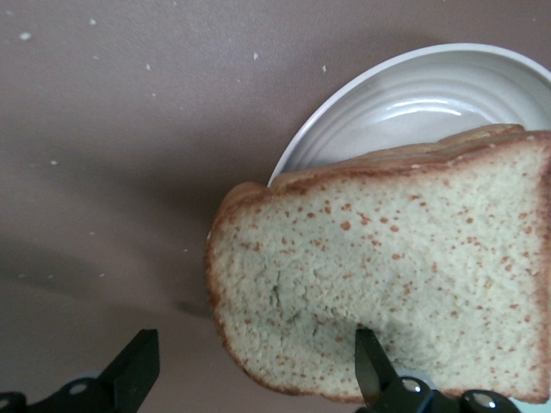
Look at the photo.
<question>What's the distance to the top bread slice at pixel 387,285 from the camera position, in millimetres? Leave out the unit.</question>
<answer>139</answer>
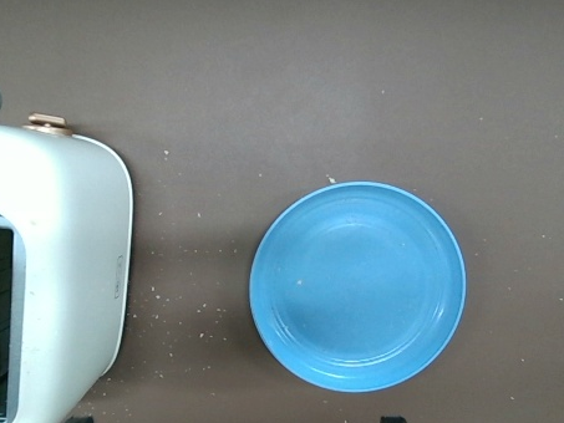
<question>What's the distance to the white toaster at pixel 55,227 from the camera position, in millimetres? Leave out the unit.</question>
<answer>293</answer>
